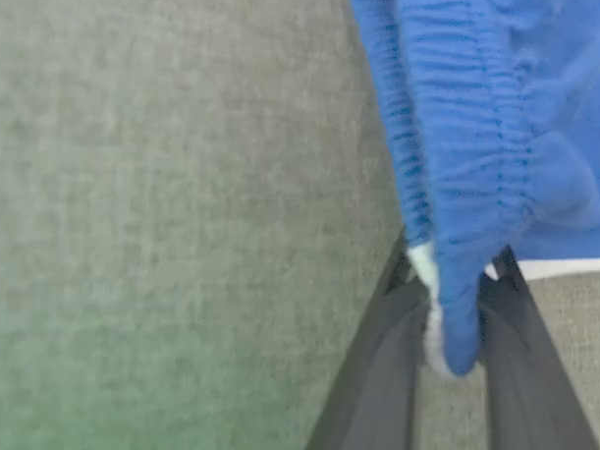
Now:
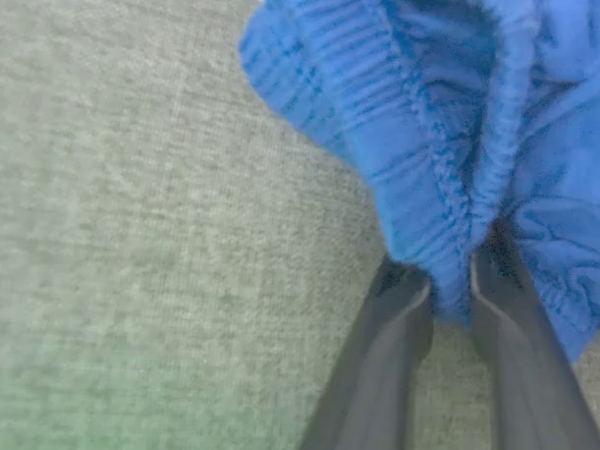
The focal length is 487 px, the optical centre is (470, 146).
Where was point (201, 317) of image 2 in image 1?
out of view
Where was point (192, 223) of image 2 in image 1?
out of view
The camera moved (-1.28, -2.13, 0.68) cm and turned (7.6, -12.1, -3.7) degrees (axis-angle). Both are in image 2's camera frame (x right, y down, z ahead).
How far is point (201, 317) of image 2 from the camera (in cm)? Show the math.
In image 1: out of view, so can't triangulate
Depth ≈ 7.5 cm
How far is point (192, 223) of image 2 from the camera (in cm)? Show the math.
In image 1: out of view, so can't triangulate
Depth ≈ 7.9 cm
